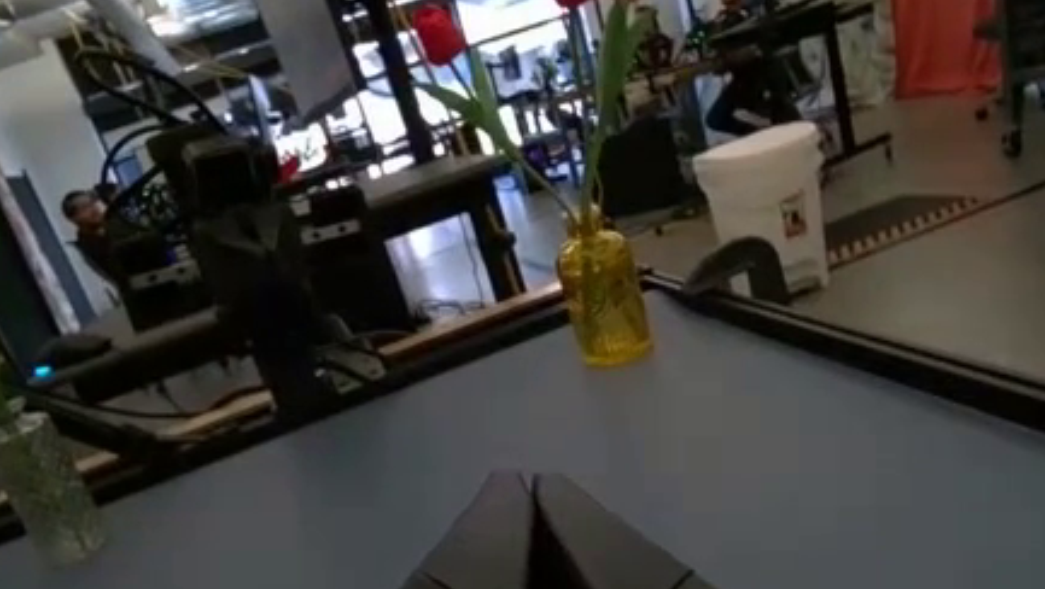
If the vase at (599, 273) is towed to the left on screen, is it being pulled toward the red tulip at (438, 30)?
yes
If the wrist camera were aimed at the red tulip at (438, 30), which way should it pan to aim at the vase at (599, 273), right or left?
right
